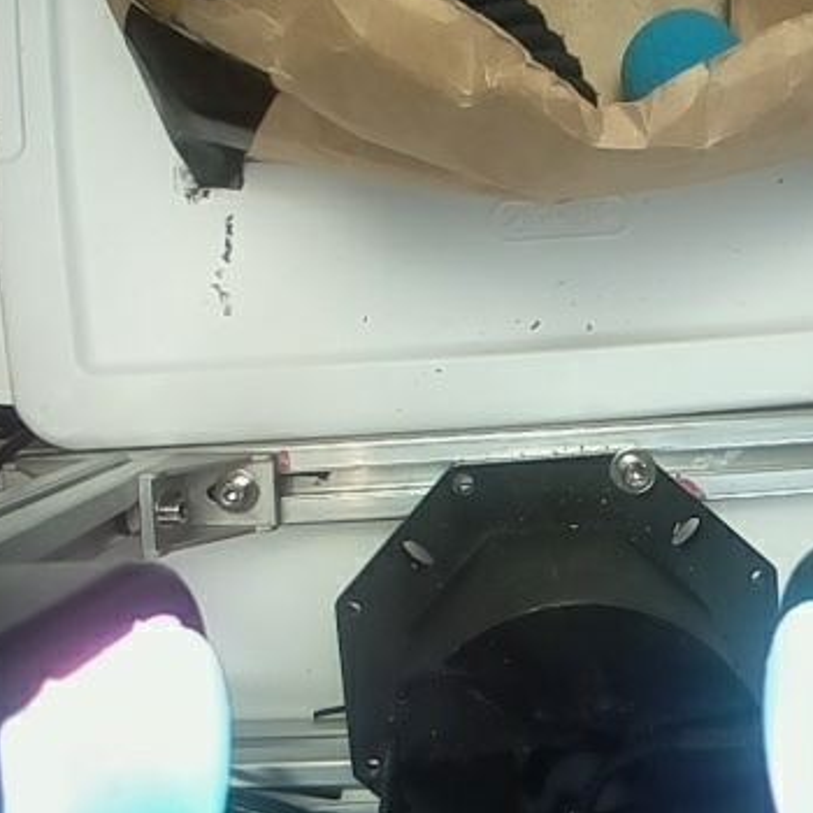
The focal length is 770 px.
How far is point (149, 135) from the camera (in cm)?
28.7
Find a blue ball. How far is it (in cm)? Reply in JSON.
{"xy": [677, 42], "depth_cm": 25.5}
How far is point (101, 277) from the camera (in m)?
0.288
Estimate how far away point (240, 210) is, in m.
0.287
